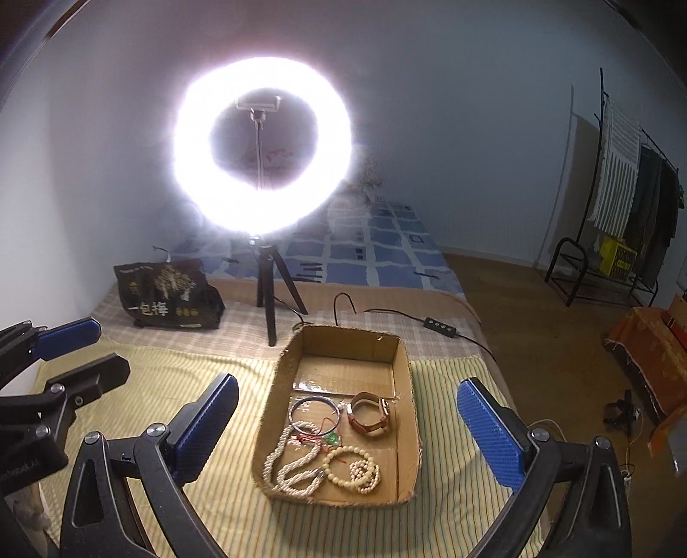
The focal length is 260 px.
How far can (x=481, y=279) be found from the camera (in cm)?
148.7

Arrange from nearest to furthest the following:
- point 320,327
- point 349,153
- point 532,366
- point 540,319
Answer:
point 349,153, point 320,327, point 532,366, point 540,319

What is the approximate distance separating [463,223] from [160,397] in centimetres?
184.1

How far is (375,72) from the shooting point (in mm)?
1119

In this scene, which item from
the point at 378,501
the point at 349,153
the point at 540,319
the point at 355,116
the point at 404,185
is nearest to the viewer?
the point at 378,501

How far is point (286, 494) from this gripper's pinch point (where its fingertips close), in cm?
17.8

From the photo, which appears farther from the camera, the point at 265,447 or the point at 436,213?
the point at 436,213

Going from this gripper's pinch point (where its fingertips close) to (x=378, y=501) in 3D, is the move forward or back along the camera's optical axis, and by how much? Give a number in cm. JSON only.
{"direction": "forward", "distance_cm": 11.1}

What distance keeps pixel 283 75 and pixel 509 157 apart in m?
1.705

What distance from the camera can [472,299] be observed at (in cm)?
129.5

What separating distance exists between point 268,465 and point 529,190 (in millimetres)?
2051

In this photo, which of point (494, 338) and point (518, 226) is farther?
point (518, 226)

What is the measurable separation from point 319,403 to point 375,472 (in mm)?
134

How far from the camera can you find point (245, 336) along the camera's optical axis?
477mm

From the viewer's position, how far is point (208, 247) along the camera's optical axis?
0.852 m

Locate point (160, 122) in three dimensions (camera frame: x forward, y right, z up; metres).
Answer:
(0.588, -0.639, 0.610)

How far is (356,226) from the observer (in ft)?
3.558

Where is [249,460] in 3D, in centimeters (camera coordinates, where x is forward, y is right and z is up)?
(27.7, -12.4, -20.9)

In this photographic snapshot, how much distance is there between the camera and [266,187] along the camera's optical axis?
1.204 feet

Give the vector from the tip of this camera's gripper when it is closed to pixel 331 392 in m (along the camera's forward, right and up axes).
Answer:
(0.249, -0.023, -0.104)

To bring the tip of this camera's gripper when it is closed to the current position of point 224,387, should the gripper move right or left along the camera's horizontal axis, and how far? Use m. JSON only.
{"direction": "left", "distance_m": 0.051}

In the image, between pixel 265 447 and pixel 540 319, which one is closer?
pixel 265 447

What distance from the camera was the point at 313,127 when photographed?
1.014 ft

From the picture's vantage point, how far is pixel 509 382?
0.829 metres

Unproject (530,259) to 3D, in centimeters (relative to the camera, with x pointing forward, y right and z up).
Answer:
(170.8, 146.1, 31.3)

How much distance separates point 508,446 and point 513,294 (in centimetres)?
161.0

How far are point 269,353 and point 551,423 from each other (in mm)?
945
